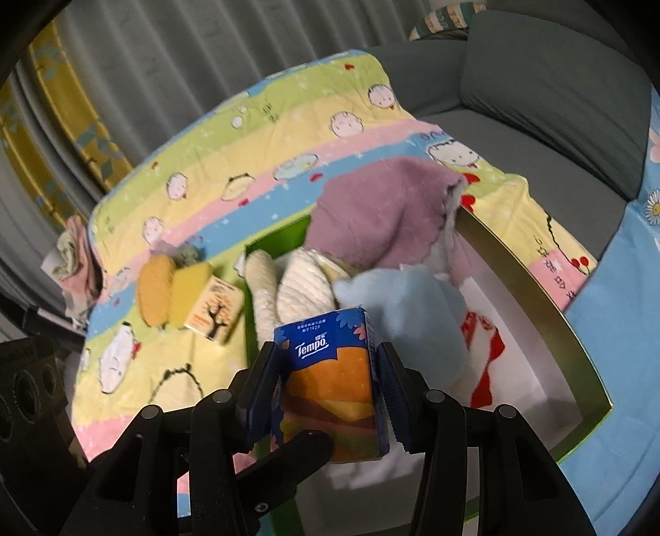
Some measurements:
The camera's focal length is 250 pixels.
Checking pixel x=496, y=175 against pixel x=305, y=141, the farther from the camera turns out to be pixel x=305, y=141.
In the comparison between pixel x=410, y=214 and pixel x=253, y=429, the closer to the camera is pixel x=253, y=429.
Seen from the camera, pixel x=368, y=248 lies at a depth of 21.9 centimetres.
